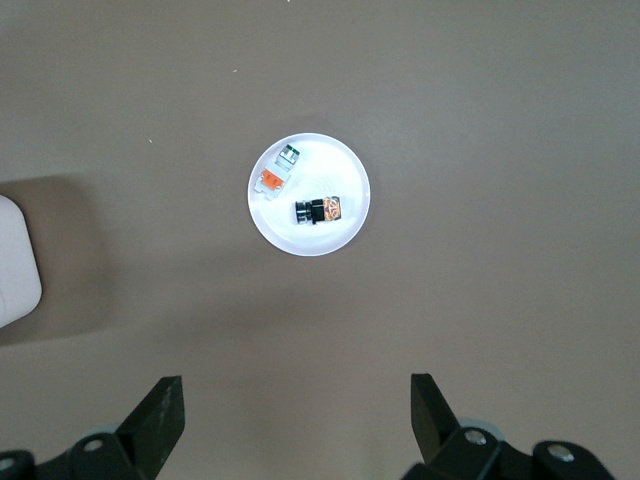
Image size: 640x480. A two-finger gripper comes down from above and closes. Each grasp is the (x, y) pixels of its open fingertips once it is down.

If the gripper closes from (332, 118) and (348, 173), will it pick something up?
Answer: No

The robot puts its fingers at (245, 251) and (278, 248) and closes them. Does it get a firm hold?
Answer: No

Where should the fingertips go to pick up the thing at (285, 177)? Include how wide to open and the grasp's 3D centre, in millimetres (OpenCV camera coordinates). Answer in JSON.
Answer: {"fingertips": [[273, 138], [291, 192]], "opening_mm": 85, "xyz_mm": [-60, -115, 586]}

